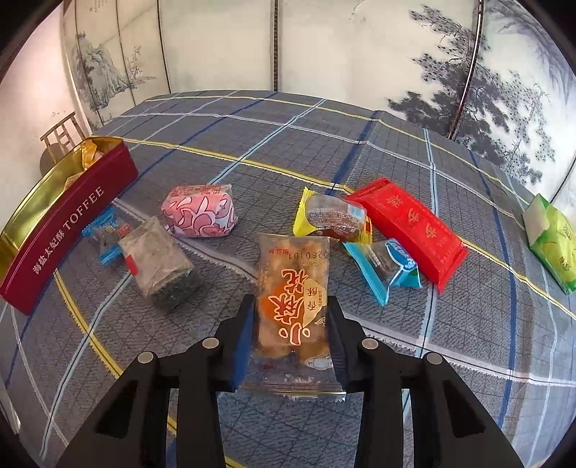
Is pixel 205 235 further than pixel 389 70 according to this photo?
No

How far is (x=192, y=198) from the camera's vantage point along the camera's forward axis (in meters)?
0.140

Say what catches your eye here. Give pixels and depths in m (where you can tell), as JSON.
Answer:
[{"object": "pink-wrapped cake", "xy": [200, 211], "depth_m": 0.138}, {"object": "red packet", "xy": [407, 230], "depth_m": 0.150}, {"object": "red tin", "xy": [68, 220]}, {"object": "orange snack packet", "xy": [292, 306], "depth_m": 0.105}, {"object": "blue-edged sweet", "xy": [387, 268], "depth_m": 0.119}]

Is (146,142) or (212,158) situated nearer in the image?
(212,158)

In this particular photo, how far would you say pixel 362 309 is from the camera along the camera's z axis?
12.8 cm

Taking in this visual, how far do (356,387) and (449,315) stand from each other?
10.7cm

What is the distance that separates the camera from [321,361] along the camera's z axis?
100 millimetres

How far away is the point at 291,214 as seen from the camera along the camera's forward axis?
0.174 meters

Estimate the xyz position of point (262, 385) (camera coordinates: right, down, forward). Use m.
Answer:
(-0.014, 0.074, 0.098)

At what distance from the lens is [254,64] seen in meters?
0.487

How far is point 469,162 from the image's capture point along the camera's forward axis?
266mm

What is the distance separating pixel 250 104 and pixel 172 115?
0.533 feet

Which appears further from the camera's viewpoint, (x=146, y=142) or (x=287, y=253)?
(x=146, y=142)

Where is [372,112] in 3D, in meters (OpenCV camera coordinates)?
(0.155, -0.245, 0.341)

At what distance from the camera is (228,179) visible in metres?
0.202

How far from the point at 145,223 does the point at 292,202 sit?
11.7cm

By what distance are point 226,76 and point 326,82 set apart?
1.096 ft

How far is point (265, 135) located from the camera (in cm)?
26.0
